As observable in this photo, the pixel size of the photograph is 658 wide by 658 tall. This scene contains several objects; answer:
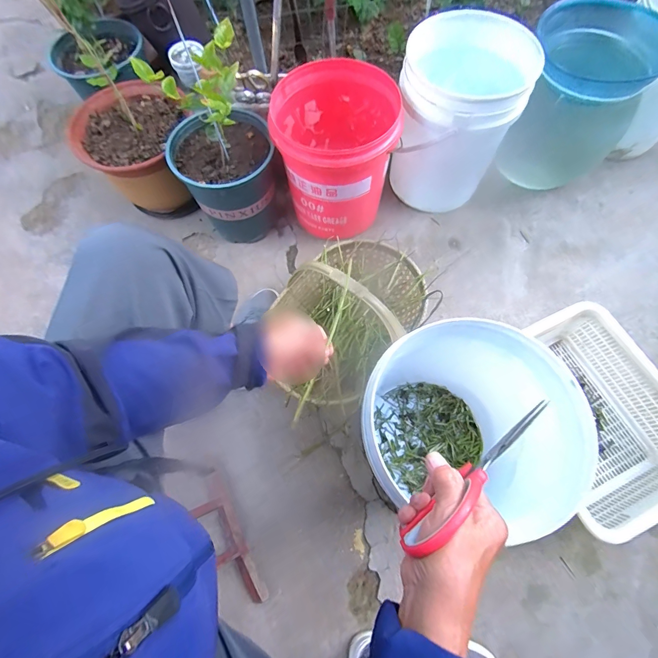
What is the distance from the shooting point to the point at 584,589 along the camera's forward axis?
2.324 feet

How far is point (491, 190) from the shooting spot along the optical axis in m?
1.032

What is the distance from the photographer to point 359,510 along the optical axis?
2.528 ft

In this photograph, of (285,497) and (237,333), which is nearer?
(237,333)

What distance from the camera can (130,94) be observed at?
3.241ft

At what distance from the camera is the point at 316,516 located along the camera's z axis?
76.7 centimetres

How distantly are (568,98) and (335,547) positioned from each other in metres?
1.204

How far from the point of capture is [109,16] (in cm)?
105.6

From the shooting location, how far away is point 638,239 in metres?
1.029

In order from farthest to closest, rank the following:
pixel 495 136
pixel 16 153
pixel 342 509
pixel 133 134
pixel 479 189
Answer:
1. pixel 16 153
2. pixel 479 189
3. pixel 133 134
4. pixel 495 136
5. pixel 342 509

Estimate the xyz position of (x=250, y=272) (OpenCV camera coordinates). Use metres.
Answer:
(-0.233, -0.168, 1.028)

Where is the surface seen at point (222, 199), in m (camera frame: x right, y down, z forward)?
(-0.261, -0.316, 0.847)

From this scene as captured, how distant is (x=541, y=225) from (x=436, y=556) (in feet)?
3.445

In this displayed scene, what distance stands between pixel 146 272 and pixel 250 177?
1.514 ft

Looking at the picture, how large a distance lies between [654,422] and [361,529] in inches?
27.95

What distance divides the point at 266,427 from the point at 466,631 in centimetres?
64.2

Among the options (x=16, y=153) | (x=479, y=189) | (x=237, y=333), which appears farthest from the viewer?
(x=16, y=153)

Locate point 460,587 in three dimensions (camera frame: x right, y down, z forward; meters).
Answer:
(0.096, 0.188, 0.253)

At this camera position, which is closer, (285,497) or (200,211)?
(285,497)

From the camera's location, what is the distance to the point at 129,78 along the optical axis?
100.2 cm

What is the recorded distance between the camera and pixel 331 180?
2.655 ft

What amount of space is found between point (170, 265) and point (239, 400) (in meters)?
0.491

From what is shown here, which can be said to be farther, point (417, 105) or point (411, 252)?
point (411, 252)
